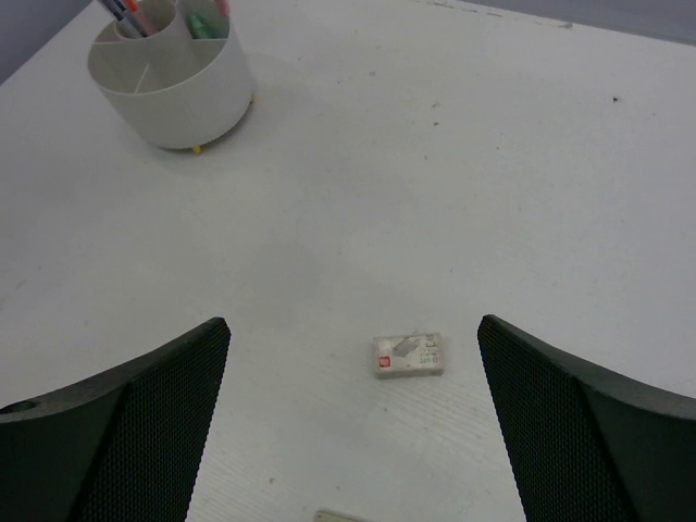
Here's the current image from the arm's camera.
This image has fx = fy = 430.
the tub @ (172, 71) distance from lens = 417 mm.
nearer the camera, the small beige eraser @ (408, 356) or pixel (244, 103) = The small beige eraser @ (408, 356).
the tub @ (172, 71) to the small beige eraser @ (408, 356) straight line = 353 mm.
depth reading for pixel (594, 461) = 78 mm.
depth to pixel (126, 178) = 471 mm.
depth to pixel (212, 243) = 421 mm.
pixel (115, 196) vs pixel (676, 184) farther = Pixel (115, 196).
